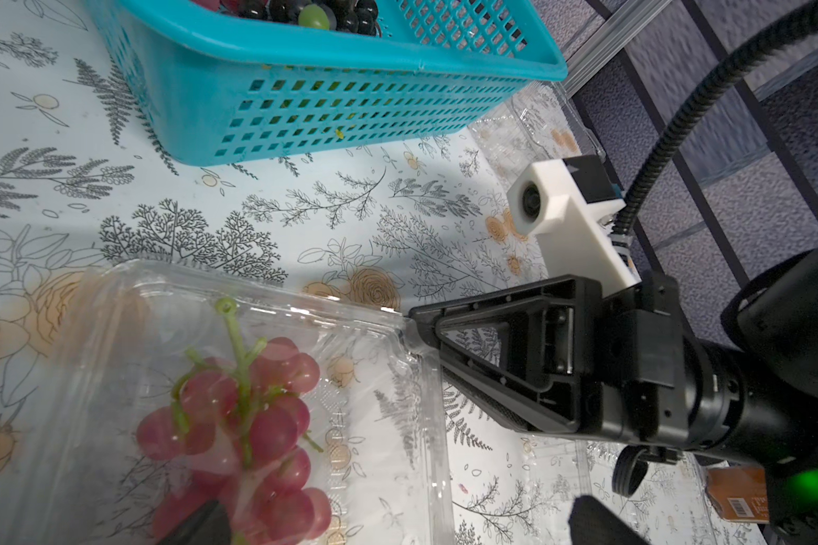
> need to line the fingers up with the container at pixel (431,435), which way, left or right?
right
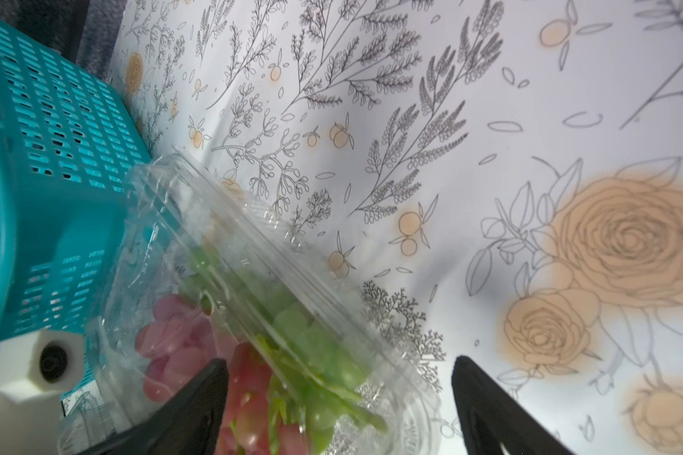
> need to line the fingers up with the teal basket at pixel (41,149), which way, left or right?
left
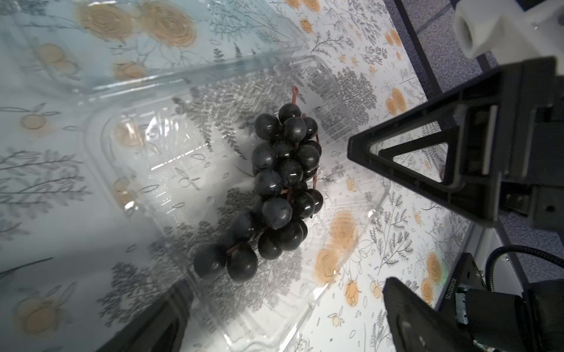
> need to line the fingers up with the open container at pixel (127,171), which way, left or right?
left
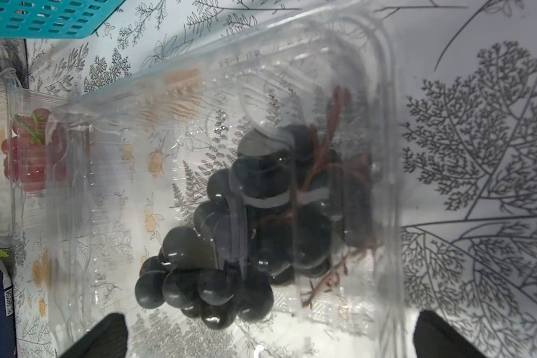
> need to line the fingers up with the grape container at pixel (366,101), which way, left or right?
right
